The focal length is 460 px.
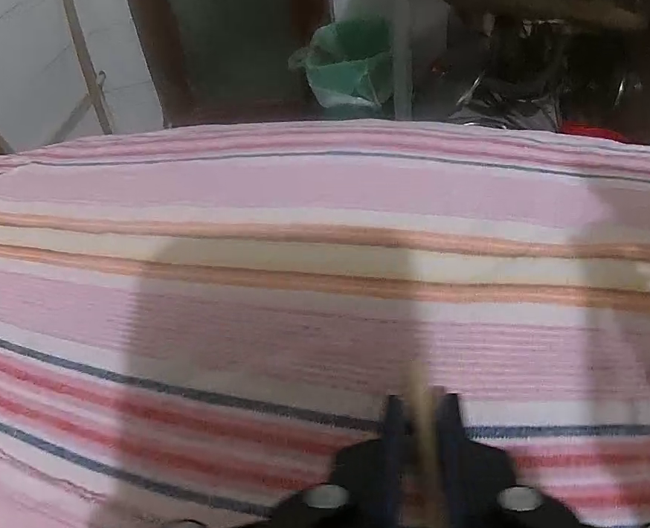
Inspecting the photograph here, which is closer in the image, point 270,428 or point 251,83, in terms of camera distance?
point 270,428

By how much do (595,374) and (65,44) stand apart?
167.1 centimetres

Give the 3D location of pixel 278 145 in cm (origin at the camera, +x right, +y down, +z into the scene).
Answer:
(-2.2, -5.3, 20.0)

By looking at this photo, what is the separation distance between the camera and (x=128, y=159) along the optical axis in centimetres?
21.5

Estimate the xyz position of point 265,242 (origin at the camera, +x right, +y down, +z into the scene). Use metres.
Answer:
(-0.021, -0.008, 0.165)

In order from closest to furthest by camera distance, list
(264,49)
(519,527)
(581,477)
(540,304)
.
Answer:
1. (519,527)
2. (581,477)
3. (540,304)
4. (264,49)

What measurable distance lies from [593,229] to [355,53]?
108.8 cm

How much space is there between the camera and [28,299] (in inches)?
6.55

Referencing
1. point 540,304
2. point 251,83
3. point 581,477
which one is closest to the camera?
point 581,477

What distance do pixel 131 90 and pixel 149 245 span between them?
1.60m

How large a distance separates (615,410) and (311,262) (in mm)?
107

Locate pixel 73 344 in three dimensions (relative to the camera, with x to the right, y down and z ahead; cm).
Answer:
(-9.4, 2.7, 14.9)

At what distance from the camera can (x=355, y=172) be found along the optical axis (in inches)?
7.12

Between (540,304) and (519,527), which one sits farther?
(540,304)

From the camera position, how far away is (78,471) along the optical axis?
0.12m

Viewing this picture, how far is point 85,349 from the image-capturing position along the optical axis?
147mm

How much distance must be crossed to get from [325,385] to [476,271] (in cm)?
6.1

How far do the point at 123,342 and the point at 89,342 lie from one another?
16mm

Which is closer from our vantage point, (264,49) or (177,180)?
(177,180)

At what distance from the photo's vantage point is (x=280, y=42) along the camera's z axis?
1.32 meters

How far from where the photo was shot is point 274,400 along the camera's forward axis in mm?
127

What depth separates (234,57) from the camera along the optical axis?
1.39 meters

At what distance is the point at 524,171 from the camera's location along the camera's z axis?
0.17 metres
